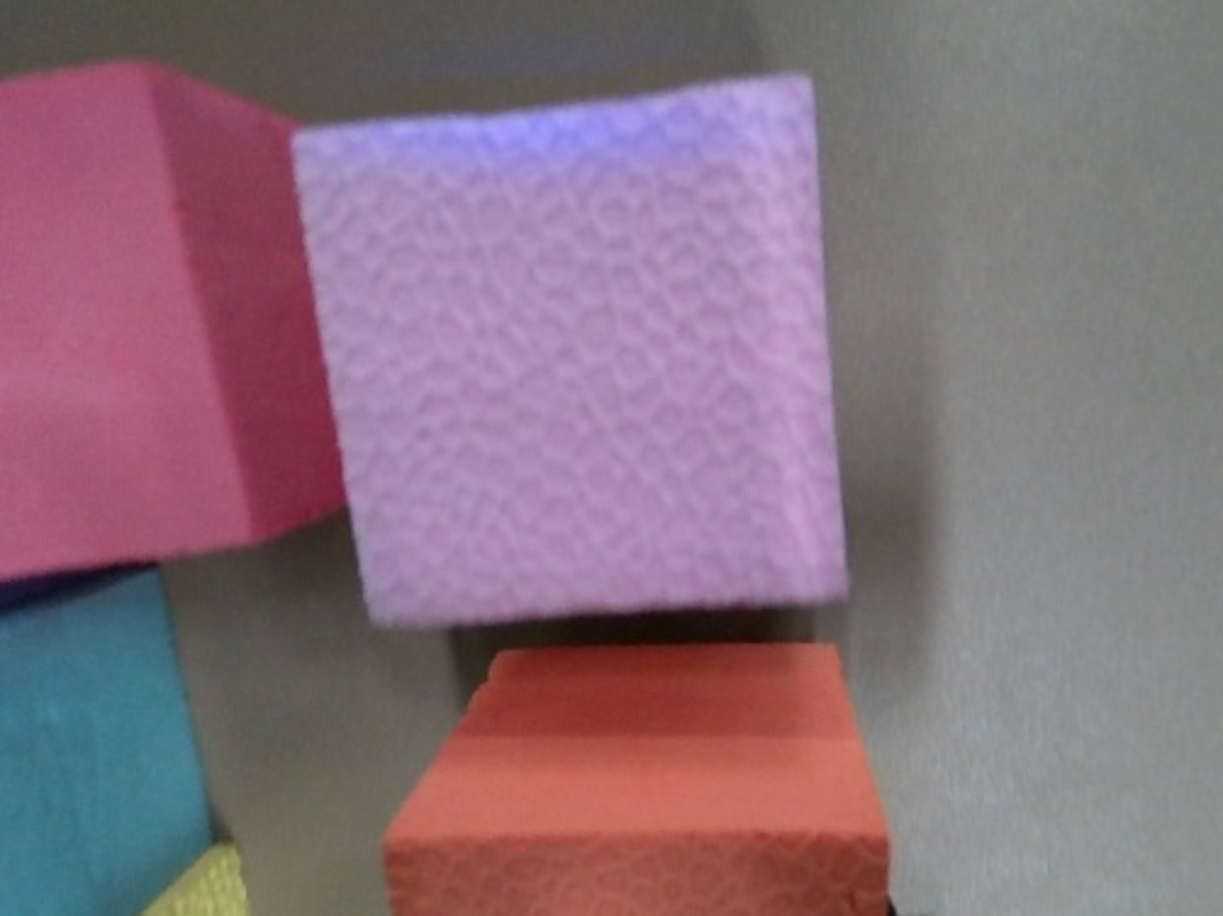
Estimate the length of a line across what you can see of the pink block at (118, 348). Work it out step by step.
Actual span ≈ 5.7 cm
Edge pixels: (82, 69), (145, 558)
Span in pixels = sqrt((145 - 82)^2 + (558 - 69)^2) = 493 px
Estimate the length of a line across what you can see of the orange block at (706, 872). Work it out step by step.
Actual span ≈ 5.9 cm
Edge pixels: (388, 872), (888, 872)
Span in pixels = 888 - 388 = 500 px
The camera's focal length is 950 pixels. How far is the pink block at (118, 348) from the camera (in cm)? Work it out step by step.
Distance = focal length * actual span / span in pixels = 950 * 5.7 / 493 = 11.0 cm
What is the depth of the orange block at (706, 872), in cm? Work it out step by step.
Distance = focal length * actual span / span in pixels = 950 * 5.9 / 500 = 11.2 cm
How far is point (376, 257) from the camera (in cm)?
10.6
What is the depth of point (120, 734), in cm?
17.1
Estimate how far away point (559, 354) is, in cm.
10.6
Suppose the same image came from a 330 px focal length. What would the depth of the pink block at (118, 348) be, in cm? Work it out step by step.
Distance = focal length * actual span / span in pixels = 330 * 5.7 / 493 = 3.8 cm
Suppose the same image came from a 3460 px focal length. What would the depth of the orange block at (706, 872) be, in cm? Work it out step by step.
Distance = focal length * actual span / span in pixels = 3460 * 5.9 / 500 = 40.8 cm
